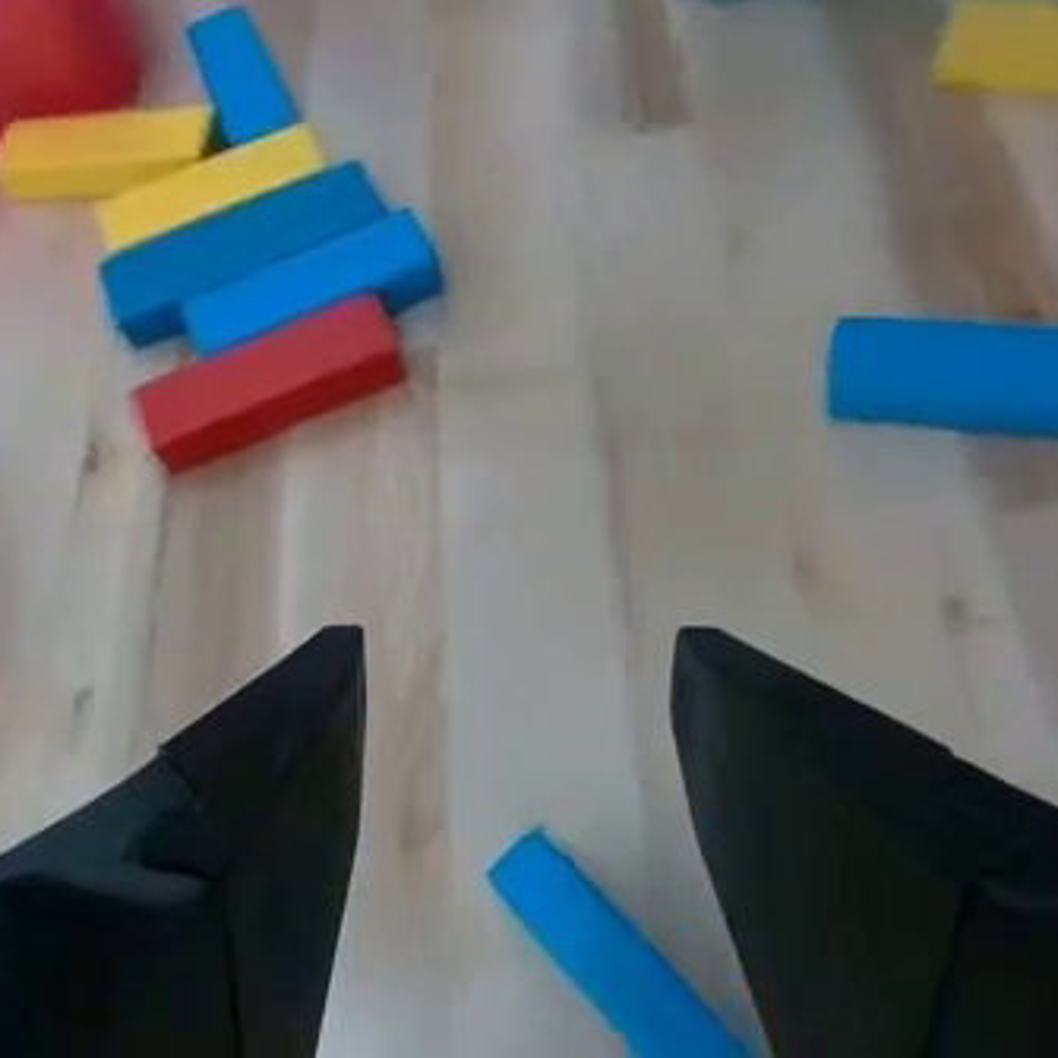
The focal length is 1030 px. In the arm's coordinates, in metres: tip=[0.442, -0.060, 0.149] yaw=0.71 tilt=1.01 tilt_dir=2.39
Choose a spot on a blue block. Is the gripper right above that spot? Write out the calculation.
Blue block: at (598, 949)
Where the gripper would land: (582, 935)
Error right in the image ≈ 0.002 m
Error up in the image ≈ -0.002 m
Image right, in the arm's axes = (cos(yaw), sin(yaw)) = (cos(0.71), sin(0.71)) = (0.758, 0.652)
Image up, in the arm's axes = (-sin(yaw), cos(yaw)) = (-0.652, 0.758)
Move = error right × image right + error up × image up = 0.002 × (0.758, 0.652) + (-0.002) × (-0.652, 0.758) = (0.003, 0.000) m
Goal = tip + move = (0.442, -0.060) + (0.003, 0.000) = (0.445, -0.060) m
Distance to move = √(0.003² + 0.000²) = 0.003 m
Lined up (within 0.02 m)? 0.003 < 0.02, so yes
